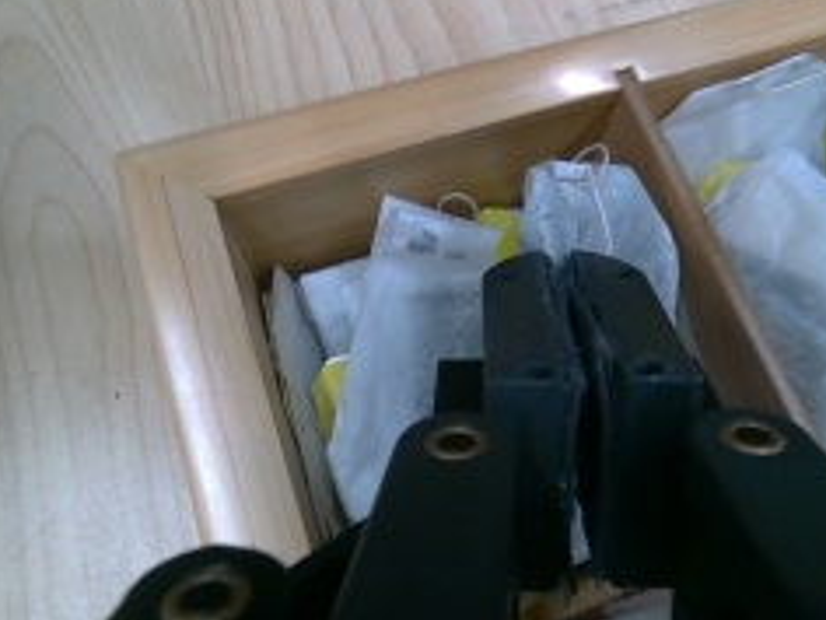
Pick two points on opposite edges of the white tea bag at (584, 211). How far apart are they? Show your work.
Actual size: about 2.3 cm
Endpoints: (525, 185), (678, 254)
Size in pixels = sqrt((678 - 525)^2 + (254 - 185)^2) = 168 px
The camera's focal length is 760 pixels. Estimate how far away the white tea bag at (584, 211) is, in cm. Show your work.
Distance = focal length * actual size / size in pixels = 760 * 2.3 / 168 = 10.4 cm
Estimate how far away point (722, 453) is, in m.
0.067
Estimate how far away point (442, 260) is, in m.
0.112
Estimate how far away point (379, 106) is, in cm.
11.7
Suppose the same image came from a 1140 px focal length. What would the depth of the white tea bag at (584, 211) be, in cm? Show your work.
Distance = focal length * actual size / size in pixels = 1140 * 2.3 / 168 = 15.6 cm
